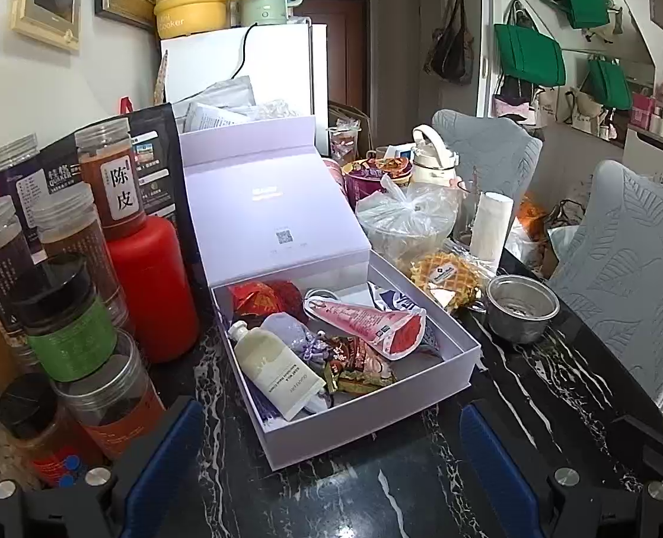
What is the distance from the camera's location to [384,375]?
0.33 m

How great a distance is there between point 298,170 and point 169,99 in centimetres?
70.6

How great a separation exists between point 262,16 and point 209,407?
108.7 cm

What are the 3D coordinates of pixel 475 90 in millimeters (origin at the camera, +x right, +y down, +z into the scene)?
(837, -1067, 1843)

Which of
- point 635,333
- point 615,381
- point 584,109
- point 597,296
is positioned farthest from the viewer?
point 584,109

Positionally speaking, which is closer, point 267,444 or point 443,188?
point 267,444

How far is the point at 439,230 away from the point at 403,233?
0.174 ft

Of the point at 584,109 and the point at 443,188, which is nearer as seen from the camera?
the point at 443,188

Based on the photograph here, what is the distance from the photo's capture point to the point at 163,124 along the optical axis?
413 millimetres

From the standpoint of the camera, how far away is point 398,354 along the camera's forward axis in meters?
0.34

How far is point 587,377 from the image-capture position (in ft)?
1.15

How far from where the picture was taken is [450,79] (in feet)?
6.70

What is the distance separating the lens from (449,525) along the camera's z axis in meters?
0.23

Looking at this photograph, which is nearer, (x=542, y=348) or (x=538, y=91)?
(x=542, y=348)

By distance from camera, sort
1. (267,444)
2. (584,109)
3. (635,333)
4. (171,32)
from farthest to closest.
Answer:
(584,109)
(171,32)
(635,333)
(267,444)

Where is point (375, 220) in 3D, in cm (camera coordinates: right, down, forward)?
(6.0, -6.7, 50.1)

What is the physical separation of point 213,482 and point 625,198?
84.7cm

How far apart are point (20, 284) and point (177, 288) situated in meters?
0.19

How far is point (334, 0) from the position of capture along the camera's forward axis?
314.5 cm

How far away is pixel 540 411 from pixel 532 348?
10.3cm

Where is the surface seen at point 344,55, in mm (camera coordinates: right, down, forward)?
(142, -2335, 3491)

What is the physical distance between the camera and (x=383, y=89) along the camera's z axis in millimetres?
3420

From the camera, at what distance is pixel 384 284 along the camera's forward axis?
1.568 feet
